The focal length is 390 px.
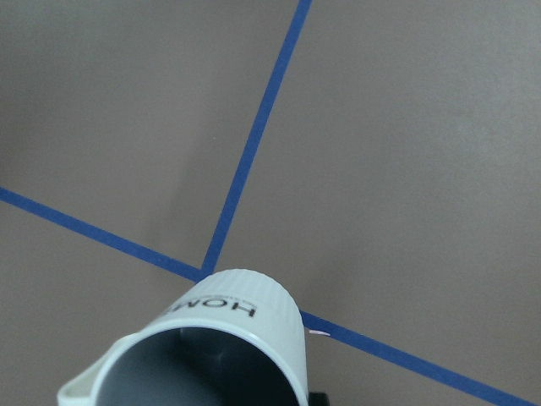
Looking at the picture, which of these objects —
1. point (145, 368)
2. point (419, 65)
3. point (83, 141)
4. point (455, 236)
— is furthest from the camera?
point (83, 141)

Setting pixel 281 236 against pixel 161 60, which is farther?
pixel 161 60

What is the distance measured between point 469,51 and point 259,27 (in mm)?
163

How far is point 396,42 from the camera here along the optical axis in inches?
11.91

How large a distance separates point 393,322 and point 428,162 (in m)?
0.118

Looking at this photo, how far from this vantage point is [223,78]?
1.040 feet

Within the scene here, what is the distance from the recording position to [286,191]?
0.298m

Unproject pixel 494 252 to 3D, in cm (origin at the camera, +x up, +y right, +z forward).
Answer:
(-3.5, 15.6, 27.3)

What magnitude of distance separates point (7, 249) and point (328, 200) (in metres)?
0.264

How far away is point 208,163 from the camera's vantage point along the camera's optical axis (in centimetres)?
30.9

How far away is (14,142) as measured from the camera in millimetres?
333

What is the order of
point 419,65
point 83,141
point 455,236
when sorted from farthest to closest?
point 83,141 → point 419,65 → point 455,236

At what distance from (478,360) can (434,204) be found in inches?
4.33

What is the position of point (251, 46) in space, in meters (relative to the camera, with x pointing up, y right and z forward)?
(0.126, -0.016, 0.318)

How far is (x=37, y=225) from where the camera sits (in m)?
0.320

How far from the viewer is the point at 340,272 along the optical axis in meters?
0.284

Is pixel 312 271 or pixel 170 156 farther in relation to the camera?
pixel 170 156

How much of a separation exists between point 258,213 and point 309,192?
0.139 ft

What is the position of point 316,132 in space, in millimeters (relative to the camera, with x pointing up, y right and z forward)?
(53, 35, 301)

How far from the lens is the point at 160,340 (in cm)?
17.9

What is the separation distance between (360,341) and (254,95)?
0.202 meters

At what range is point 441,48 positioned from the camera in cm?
29.7
